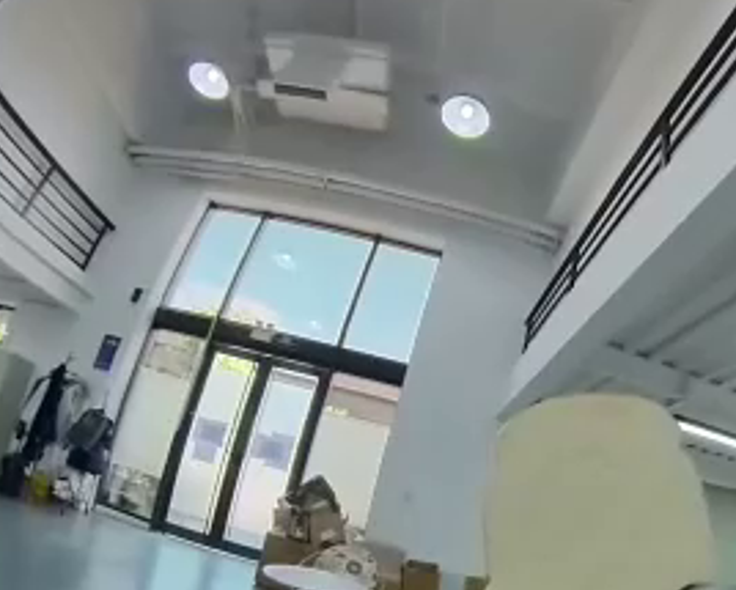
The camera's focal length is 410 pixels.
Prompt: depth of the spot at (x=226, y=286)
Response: approximately 5.8 metres

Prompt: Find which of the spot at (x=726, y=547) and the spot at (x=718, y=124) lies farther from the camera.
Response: the spot at (x=726, y=547)

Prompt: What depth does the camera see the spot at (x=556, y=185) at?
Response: approximately 5.2 metres

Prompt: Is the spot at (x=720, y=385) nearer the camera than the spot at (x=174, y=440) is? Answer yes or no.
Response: yes

